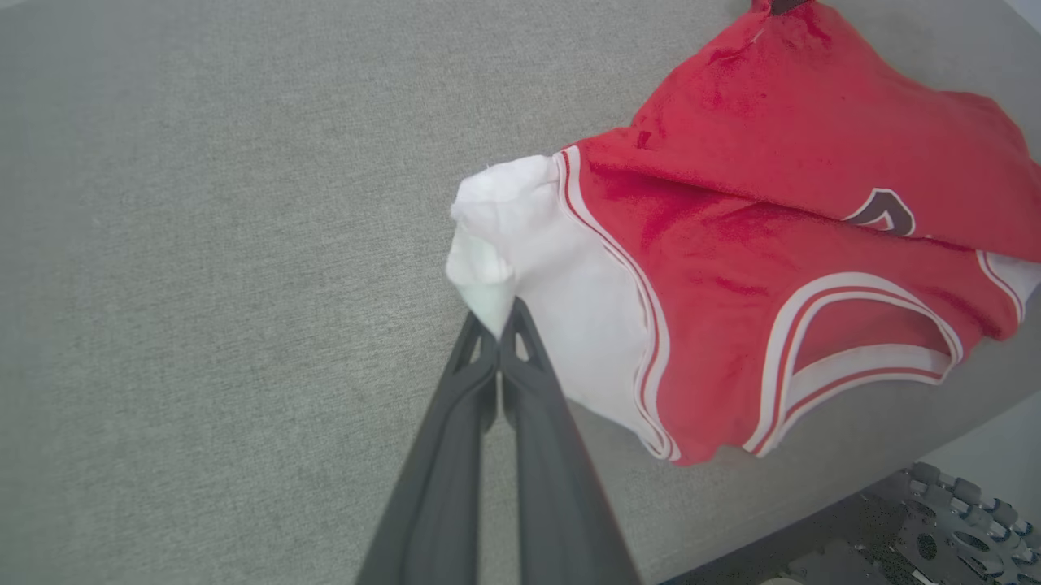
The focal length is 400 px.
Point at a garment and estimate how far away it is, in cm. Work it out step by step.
Position in the image: (764, 253)
Edge pixels: (661, 86), (847, 388)
Size in the image = √((847 − 661)² + (388 − 86)²) = 355 px
Physical size ≈ 21.5 cm
Depth = focal length × physical size / size in the image = 400 × 21.5 / 355 = 24.2 cm
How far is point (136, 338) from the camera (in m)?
0.190
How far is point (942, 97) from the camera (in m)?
0.267
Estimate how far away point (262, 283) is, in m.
0.203
